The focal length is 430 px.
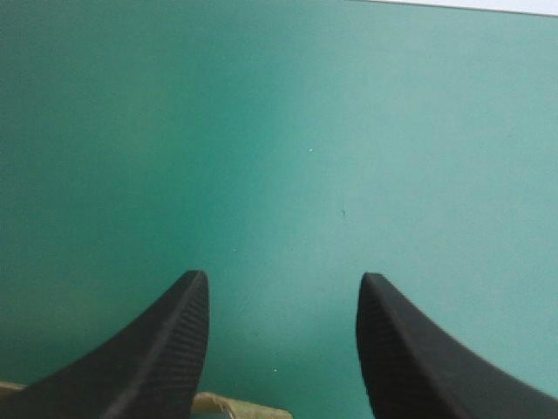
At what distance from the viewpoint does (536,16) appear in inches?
15.33

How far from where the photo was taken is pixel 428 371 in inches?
2.91

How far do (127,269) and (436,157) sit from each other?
0.28 m

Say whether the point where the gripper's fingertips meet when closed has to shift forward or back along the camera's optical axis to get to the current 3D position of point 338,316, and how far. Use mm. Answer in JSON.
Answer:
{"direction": "forward", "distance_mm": 211}

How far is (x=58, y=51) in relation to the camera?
45.9cm

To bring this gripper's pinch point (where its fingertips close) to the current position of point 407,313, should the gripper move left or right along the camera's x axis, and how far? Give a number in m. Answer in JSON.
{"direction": "right", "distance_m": 0.027}

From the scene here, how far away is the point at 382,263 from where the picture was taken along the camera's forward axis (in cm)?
34.1

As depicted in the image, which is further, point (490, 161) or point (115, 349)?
point (490, 161)

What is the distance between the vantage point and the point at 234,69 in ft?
1.38

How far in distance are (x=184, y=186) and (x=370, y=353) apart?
0.31m

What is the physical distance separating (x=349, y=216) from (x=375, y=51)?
0.524 feet

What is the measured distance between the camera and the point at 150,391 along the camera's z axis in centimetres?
7.3

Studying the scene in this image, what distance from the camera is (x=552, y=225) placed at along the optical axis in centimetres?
33.1

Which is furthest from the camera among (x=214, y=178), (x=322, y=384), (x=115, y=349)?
(x=214, y=178)

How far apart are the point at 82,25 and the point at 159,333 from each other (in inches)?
18.48

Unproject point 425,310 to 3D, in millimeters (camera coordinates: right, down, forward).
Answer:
(111, 91, 326)

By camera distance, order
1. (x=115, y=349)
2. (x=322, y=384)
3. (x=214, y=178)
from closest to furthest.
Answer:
(x=115, y=349), (x=322, y=384), (x=214, y=178)

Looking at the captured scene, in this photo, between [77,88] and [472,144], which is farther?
[77,88]

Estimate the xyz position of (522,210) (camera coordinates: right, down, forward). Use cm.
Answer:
(19.0, 1.7, 33.8)

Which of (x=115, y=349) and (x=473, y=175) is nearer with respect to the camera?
(x=115, y=349)

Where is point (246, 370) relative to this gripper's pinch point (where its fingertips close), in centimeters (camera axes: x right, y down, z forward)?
(-2.6, 10.7, 21.0)

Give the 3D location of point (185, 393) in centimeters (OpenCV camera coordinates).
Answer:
(-2.1, 4.6, 9.9)

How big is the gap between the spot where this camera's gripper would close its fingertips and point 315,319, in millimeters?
226

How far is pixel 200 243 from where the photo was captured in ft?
1.22

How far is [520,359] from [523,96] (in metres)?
0.21

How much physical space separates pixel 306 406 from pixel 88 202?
0.26m

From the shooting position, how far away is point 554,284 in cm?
31.8
